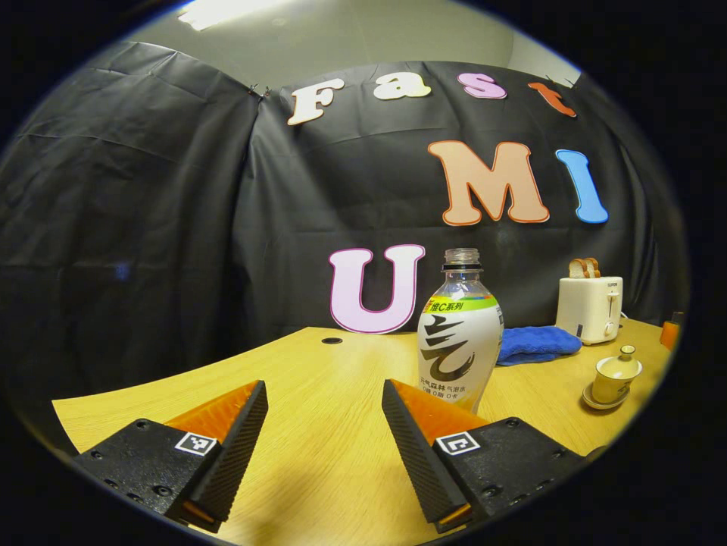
The surface at (283, 99) — depth, in cm?
about 89.7 centimeters
Estimate depth: the surface at (201, 274). Give it in cm.
about 65.6 centimeters
Could you estimate how much farther the surface at (443, 123) is from the camera than the surface at (315, 386), in cm?
about 34.1 centimeters
If I drew a straight line from the surface at (472, 325) to the surface at (283, 99), how long would it be, in cm?
about 137.1 centimeters
I need to know: is the surface at (472, 325) nearer the camera than the surface at (232, 344) is?
yes
The surface at (201, 274) from the surface at (232, 344), distance, in cm?
about 30.6 centimeters
Tell me the distance from the viewpoint to the surface at (276, 276). Give it in cm.
about 82.5 centimeters
how far is it the surface at (315, 386) to the surface at (276, 276)
Give it in cm.
about 57.0 centimeters
